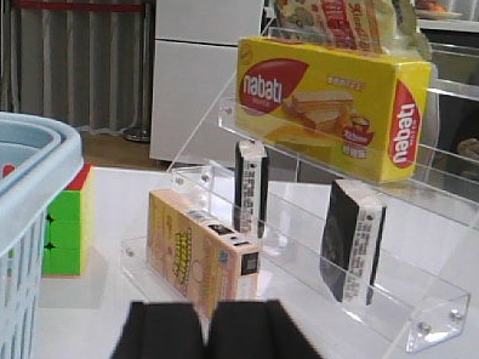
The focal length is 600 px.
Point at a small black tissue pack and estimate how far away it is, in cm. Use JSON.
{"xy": [353, 241], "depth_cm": 40.8}
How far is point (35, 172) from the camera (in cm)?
30.0
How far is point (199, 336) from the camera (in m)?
0.10
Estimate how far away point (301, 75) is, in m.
0.51
